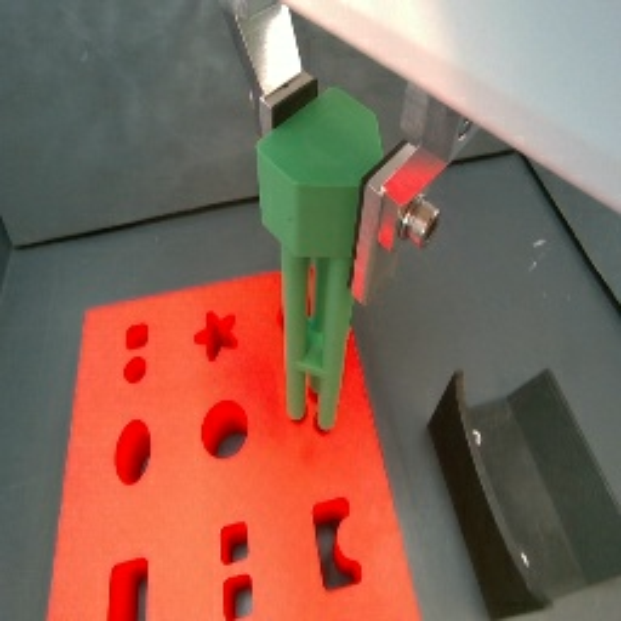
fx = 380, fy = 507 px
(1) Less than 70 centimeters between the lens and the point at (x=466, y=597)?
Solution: yes
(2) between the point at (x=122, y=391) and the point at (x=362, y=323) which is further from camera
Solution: the point at (x=362, y=323)
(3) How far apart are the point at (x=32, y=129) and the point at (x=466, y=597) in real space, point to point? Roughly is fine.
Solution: 54 centimeters
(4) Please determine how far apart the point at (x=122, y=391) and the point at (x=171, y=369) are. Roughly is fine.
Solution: 4 centimeters
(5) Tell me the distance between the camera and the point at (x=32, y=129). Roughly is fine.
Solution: 41 centimeters
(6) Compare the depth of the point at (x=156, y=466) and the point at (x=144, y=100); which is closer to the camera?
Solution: the point at (x=156, y=466)
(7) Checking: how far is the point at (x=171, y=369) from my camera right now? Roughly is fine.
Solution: 31 centimeters
